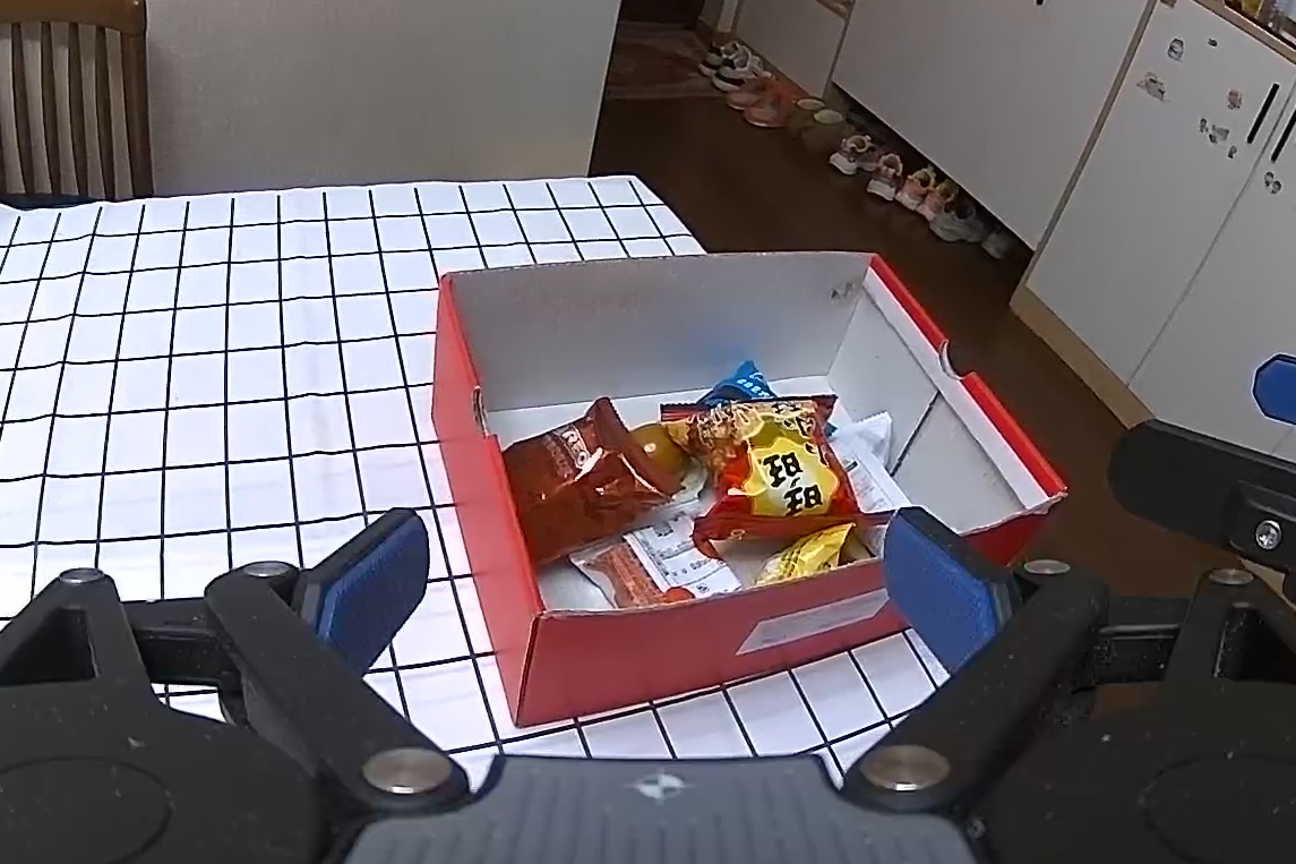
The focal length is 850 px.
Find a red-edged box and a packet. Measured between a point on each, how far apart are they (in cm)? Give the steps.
Red-edged box: pixel (538, 342), depth ≈ 46.8 cm
Packet: pixel (582, 480), depth ≈ 39.4 cm
Offset in the image plane ≈ 7.0 cm
Depth offset = 46.8 - 39.4 = 7.4 cm
Total distance = √(offset in the image plane² + depth offset²) = √(7.0² + 7.4²) = 10.2 cm
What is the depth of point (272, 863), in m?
0.05
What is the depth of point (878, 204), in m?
2.40
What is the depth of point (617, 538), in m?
0.41
